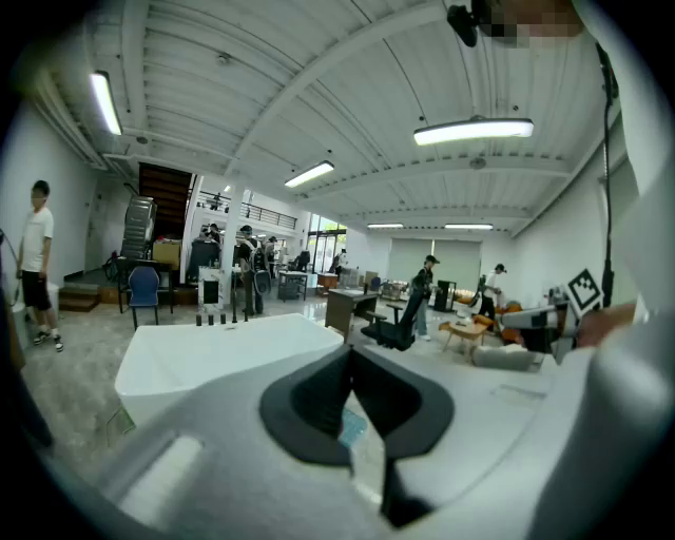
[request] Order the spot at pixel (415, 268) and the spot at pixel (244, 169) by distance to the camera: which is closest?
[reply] the spot at pixel (244, 169)
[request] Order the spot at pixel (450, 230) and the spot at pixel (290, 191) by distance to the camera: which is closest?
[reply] the spot at pixel (290, 191)
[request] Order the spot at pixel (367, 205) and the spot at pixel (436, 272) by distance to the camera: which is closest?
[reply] the spot at pixel (367, 205)
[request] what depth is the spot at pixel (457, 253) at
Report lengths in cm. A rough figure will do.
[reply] 478 centimetres
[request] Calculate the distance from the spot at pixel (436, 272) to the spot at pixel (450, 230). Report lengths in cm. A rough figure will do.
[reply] 154 centimetres
